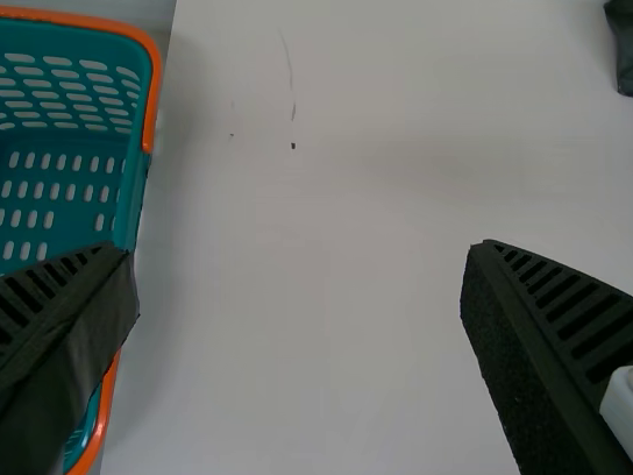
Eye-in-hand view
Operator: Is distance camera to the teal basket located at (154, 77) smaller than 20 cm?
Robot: no
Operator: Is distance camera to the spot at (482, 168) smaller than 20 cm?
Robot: no
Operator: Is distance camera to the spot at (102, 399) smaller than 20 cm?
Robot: no
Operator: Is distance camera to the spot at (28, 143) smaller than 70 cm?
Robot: yes
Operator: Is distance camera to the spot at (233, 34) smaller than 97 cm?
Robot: yes
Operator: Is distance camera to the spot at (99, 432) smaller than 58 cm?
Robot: yes
